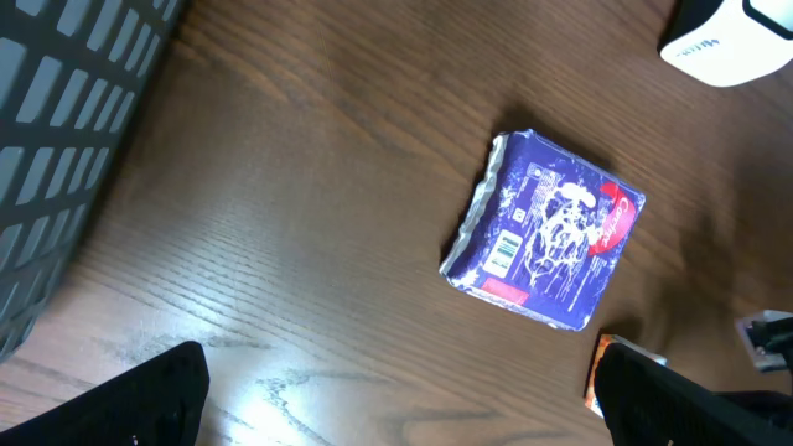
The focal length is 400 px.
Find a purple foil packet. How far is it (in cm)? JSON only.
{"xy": [533, 258], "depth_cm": 30.2}
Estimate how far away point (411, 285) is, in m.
0.342
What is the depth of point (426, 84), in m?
0.322
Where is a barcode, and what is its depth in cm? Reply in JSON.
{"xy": [499, 260], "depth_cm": 29.6}
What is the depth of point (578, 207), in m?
0.303
